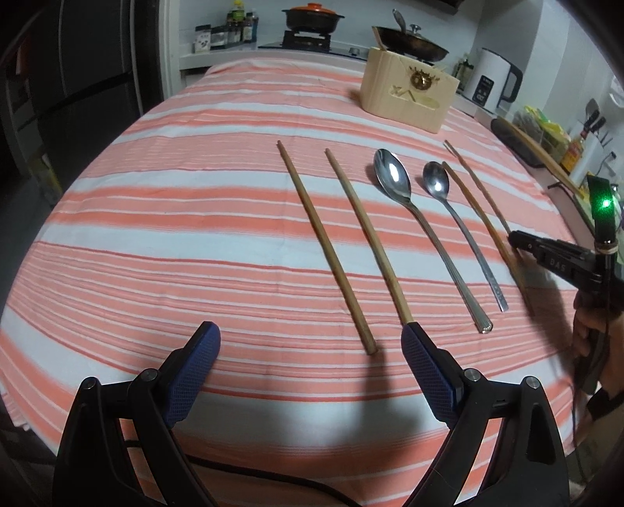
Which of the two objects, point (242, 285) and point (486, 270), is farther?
point (486, 270)

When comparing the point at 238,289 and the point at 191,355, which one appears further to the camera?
the point at 238,289

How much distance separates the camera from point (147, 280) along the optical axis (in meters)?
0.136

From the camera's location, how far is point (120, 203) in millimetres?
173

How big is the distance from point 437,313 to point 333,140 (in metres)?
0.230

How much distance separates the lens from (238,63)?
50.8 centimetres

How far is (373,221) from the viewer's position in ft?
0.644

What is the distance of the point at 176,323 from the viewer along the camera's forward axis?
0.124m

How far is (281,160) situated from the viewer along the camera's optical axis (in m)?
0.231

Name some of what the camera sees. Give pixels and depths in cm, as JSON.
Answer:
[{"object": "big spoon", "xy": [425, 230], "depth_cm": 20.0}, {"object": "wooden box", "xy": [408, 96], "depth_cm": 32.5}, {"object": "small spoon", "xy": [467, 233], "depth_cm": 20.6}]

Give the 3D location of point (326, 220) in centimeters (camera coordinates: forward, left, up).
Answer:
(18.8, -1.3, 3.0)

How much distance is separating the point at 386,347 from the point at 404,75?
409 millimetres

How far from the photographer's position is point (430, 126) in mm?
363

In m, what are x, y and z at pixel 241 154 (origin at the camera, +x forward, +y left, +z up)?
(0.232, 0.073, 0.110)

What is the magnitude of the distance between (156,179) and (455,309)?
0.953ft

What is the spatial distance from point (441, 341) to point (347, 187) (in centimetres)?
15.4

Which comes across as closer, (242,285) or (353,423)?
(353,423)

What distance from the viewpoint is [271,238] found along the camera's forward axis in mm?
170
